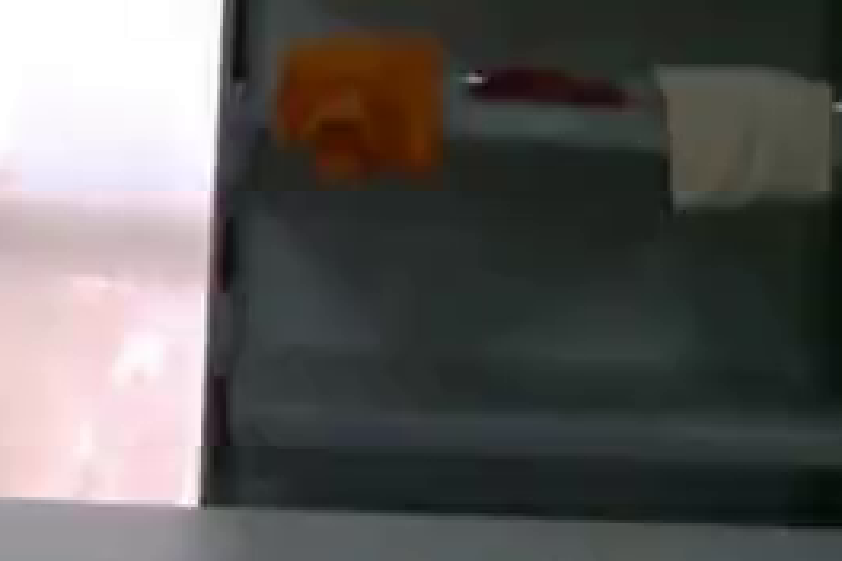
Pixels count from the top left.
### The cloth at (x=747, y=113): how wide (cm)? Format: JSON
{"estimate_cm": 19.3}

